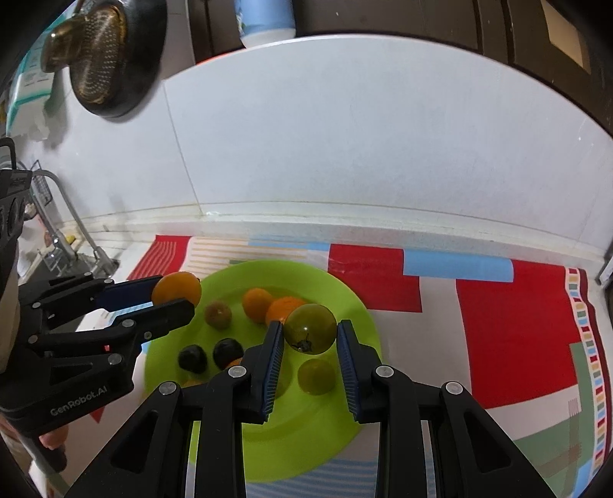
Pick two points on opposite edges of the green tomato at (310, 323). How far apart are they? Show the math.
Physical span ≈ 2.6 cm
Edges: (310, 303), (310, 354)
Span in the image = 354 − 303 = 51 px
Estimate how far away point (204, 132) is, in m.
0.220
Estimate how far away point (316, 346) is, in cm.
10.9
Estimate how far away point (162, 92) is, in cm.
18.2
